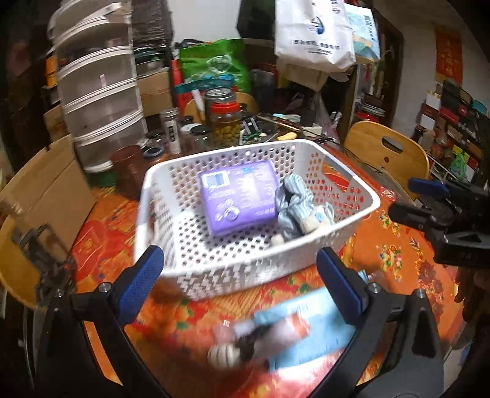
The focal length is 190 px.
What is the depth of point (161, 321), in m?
0.206
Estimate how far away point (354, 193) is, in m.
0.248
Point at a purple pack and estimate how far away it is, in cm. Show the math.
Pixel: (239, 196)
Edge pixels: (203, 204), (275, 191)
Apparent size = √((275 − 203)² + (204 − 191)²) = 73 px
True size ≈ 11.0 cm
Depth = focal length × true size / apparent size = 190 × 11.0 / 73 = 28.6 cm
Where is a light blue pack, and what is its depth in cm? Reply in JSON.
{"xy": [312, 331], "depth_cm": 16.3}
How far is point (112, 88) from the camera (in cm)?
32.8
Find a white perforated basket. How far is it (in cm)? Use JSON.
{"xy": [361, 190], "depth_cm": 23.2}
